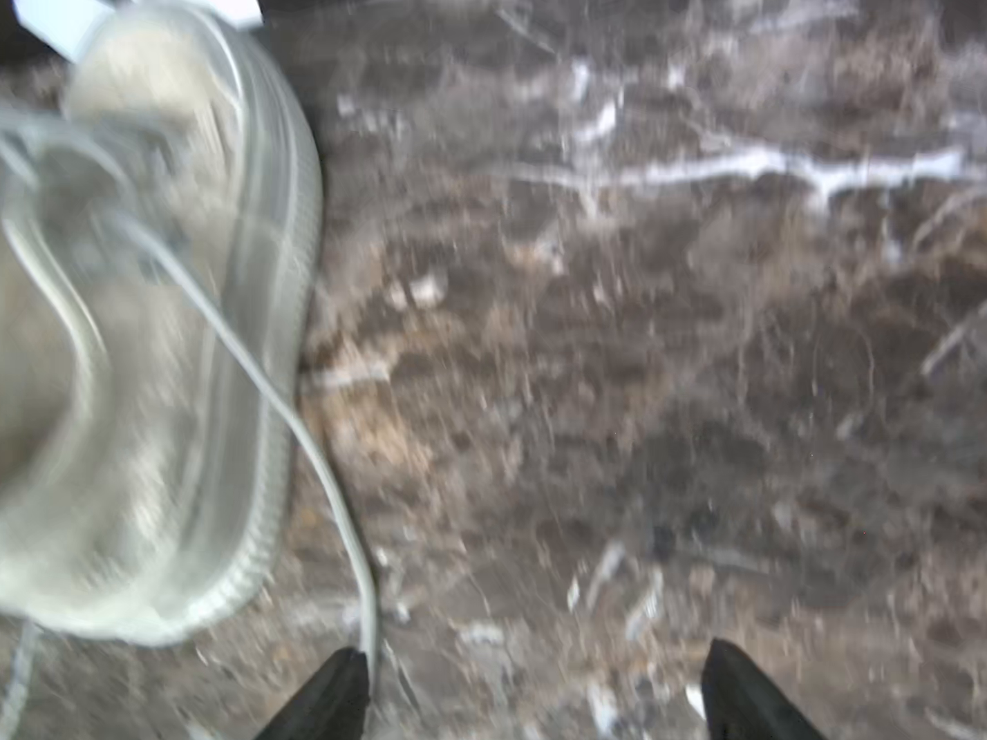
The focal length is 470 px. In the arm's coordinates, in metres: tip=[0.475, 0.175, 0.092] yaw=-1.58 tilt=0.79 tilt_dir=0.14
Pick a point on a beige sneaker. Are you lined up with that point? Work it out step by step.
Beige sneaker: pixel (88, 335)
Spot straight below the gripper: (561, 624)
Error right in the image ≈ -0.126 m
Error up in the image ≈ 0.074 m
Image right, in the arm's axes = (cos(yaw), sin(yaw)) = (cos(-1.58), sin(-1.58)) = (-0.009, -1.000)
Image up, in the arm's axes = (-sin(yaw), cos(yaw)) = (1.000, -0.009)
Move = error right · image right + error up · image up = -0.126 · (-0.009, -1.000) + 0.074 · (1.000, -0.009) = (0.075, 0.125) m
Goal = tip + move = (0.475, 0.175) + (0.075, 0.125) = (0.550, 0.300) m
Distance to move = √(0.075² + 0.125²) = 0.146 m
Lined up (within 0.02 m)? 0.146 ≥ 0.02, so no
